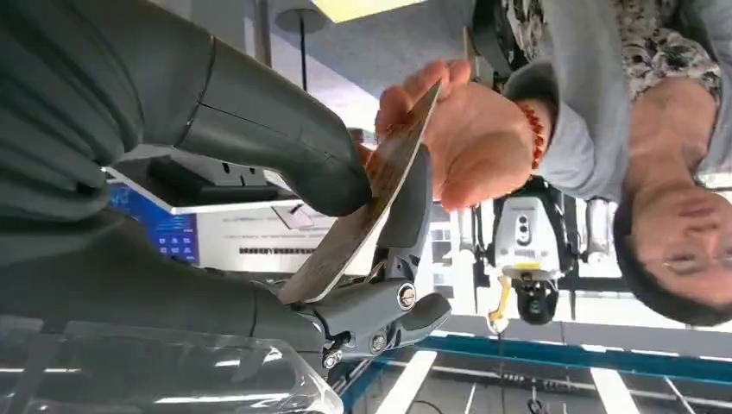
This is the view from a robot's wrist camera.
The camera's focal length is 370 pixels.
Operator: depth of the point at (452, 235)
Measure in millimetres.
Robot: Approximately 5619 millimetres.
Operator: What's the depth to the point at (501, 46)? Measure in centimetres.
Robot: Approximately 90.9 centimetres.
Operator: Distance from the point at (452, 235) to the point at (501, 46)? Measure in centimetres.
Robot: Approximately 487.4 centimetres.
